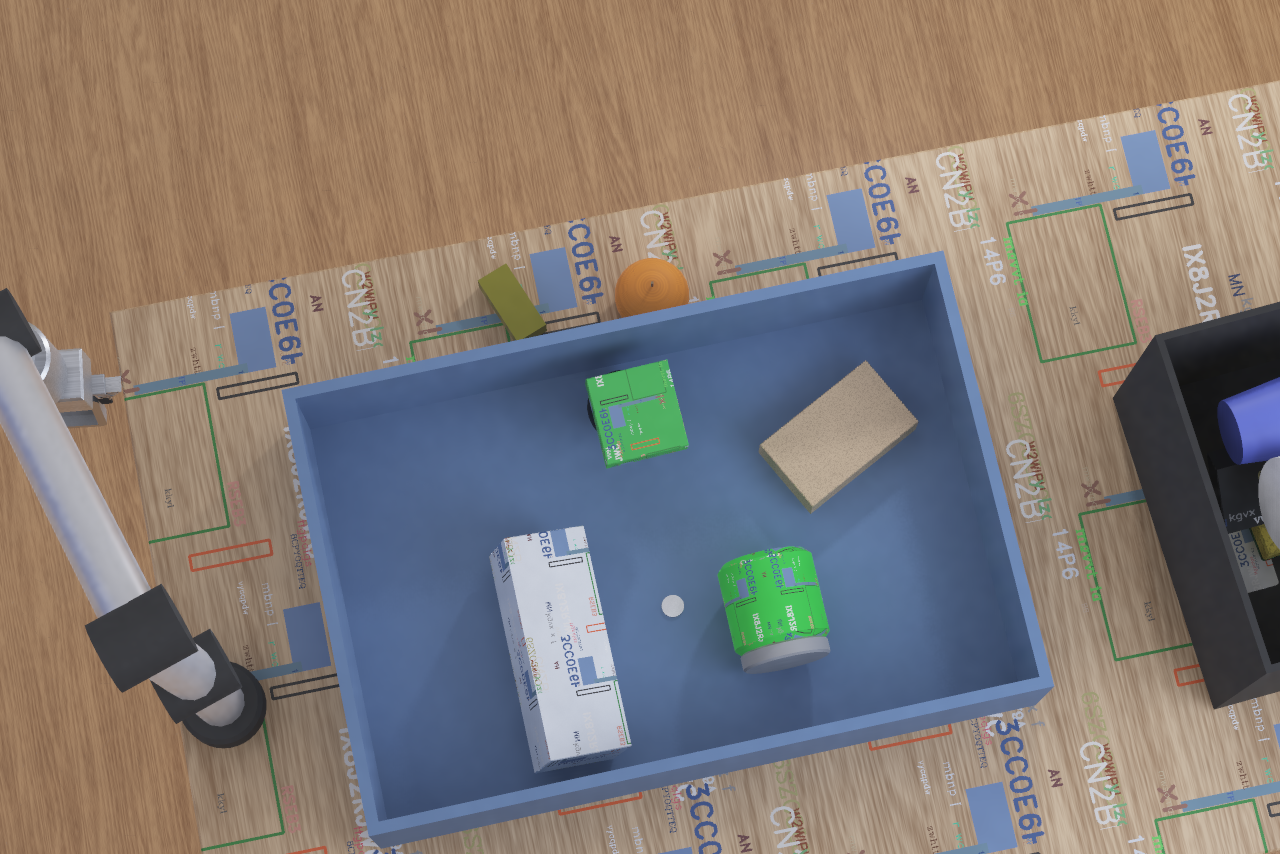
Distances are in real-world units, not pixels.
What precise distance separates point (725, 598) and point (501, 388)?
0.29m

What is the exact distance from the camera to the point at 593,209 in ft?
11.42

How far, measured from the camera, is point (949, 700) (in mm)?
2430

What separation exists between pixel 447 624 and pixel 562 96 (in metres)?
1.12

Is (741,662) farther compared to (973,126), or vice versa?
(973,126)

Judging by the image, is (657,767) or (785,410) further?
(785,410)

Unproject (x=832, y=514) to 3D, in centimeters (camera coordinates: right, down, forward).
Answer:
(17.6, 8.0, 258.7)

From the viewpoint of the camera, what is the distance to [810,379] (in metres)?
2.62

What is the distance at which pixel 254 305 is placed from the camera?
8.647 feet

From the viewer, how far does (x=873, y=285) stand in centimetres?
254.7

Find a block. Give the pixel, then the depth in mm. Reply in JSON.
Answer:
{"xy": [511, 304], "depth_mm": 2613}

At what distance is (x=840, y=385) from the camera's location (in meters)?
2.58

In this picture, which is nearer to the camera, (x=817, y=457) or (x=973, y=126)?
(x=817, y=457)

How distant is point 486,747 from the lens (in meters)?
2.54

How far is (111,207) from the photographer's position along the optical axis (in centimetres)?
348.2

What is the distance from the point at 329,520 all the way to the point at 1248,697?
842mm

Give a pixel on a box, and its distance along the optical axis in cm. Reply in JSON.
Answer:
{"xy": [559, 649], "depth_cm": 248.2}

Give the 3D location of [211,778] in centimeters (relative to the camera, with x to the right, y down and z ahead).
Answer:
(-38.3, 31.4, 253.4)

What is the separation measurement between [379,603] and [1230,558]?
759 mm
